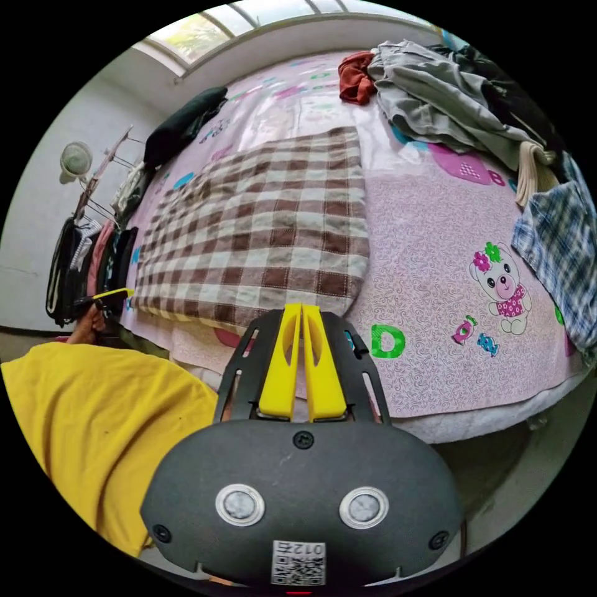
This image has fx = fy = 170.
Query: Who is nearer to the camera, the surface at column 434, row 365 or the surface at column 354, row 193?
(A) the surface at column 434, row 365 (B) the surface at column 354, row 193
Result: A
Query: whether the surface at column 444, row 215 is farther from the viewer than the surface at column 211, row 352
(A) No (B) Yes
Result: A
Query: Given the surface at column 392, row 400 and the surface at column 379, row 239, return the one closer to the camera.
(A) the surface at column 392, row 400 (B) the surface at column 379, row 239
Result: A
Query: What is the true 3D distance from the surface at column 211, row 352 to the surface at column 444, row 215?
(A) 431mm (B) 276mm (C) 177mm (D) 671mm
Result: A
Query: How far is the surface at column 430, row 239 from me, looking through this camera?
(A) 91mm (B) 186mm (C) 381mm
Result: B
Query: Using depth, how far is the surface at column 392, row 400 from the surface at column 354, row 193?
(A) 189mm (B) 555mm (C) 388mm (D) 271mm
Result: D
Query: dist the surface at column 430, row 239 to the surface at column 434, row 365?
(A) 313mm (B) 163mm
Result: B
